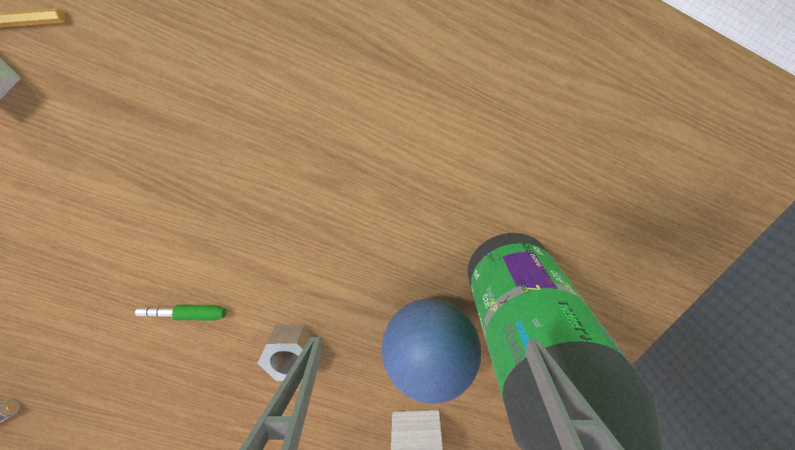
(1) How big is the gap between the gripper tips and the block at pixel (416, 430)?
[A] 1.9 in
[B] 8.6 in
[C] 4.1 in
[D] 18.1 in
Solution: [B]
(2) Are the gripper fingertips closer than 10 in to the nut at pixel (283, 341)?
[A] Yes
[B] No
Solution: [A]
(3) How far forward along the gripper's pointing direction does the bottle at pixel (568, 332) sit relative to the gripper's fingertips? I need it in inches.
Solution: 0.9 in.
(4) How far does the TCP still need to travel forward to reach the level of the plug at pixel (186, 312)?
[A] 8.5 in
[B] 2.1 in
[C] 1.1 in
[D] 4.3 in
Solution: [D]
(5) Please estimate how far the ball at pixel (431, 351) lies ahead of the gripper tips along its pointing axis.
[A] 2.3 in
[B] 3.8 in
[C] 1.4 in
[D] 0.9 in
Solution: [A]
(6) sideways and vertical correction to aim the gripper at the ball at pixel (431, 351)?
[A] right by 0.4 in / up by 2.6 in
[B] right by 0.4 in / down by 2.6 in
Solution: [B]
